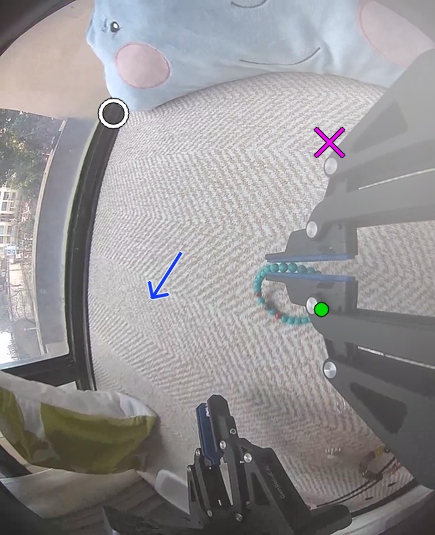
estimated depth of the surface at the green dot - 7.1 cm.
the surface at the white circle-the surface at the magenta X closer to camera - The surface at the magenta X.
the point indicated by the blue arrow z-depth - 23.5 cm.
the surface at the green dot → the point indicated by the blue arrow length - 20.5 cm.
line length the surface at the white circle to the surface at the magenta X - 38.7 cm.
